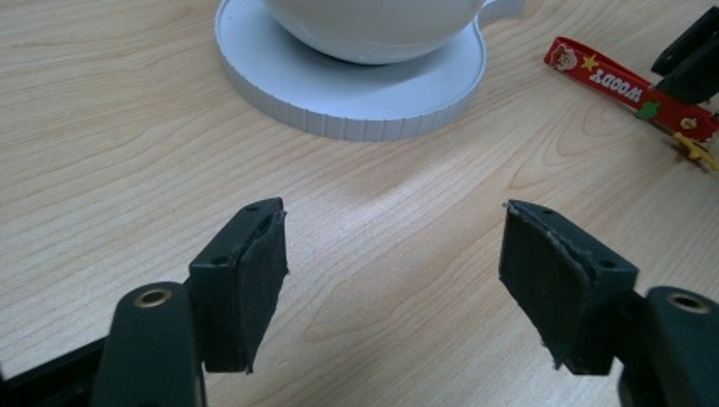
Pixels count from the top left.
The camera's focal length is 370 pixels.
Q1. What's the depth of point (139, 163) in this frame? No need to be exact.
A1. The camera is 0.17 metres from point (139, 163).

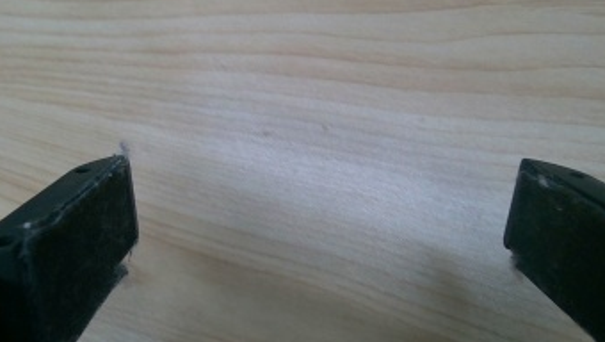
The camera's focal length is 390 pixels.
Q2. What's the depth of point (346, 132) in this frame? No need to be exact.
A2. The camera is 0.13 metres from point (346, 132).

